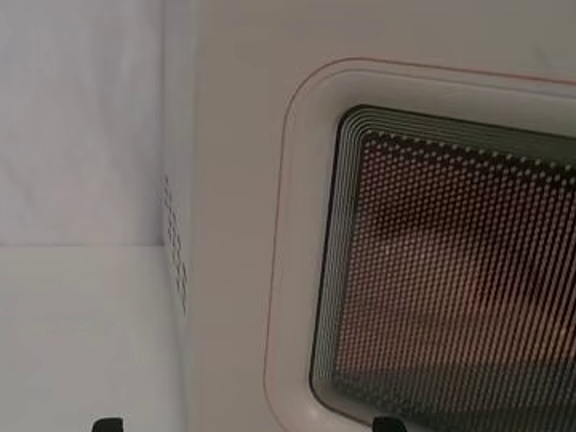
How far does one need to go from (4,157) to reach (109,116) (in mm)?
97

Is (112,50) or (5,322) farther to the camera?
(112,50)

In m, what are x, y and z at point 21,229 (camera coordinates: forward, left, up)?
(0.542, 0.237, -0.012)

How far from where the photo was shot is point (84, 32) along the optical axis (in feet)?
1.607

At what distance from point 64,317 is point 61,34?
22.3 centimetres

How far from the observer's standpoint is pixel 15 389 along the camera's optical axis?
1.178 feet

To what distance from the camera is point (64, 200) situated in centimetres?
54.2

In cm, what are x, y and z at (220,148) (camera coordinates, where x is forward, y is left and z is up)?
(24.2, 2.6, 2.6)

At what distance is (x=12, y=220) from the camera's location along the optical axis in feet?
1.763

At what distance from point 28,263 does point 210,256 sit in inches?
12.13

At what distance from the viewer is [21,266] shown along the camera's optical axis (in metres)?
0.500

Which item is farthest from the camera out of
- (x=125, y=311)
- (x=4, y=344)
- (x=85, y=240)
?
(x=85, y=240)

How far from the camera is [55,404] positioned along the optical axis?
351 mm

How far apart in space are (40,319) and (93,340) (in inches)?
1.88

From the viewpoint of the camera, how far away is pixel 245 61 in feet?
0.748

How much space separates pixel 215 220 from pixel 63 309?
244mm

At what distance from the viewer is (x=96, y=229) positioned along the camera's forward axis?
0.558 meters

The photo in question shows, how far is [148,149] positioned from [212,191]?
1.012 feet

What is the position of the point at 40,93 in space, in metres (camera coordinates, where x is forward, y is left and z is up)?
(0.501, 0.203, 0.101)

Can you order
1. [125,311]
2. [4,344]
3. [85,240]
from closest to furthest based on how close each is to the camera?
[4,344]
[125,311]
[85,240]

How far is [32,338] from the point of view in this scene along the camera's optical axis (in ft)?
1.347

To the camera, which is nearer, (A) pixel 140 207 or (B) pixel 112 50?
(B) pixel 112 50
